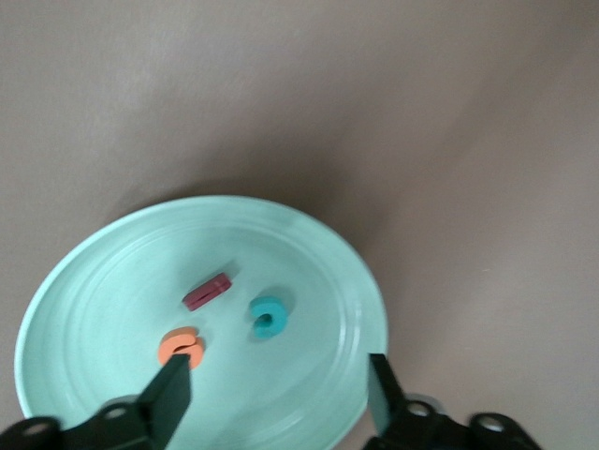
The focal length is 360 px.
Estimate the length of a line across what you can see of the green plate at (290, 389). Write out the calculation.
True size ≈ 18.7 cm
Opposite edges: (22, 322), (386, 322)
Apparent size = 386 - 22 = 364 px
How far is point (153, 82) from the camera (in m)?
0.176
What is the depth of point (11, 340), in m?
0.193
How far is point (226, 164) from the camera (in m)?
0.194
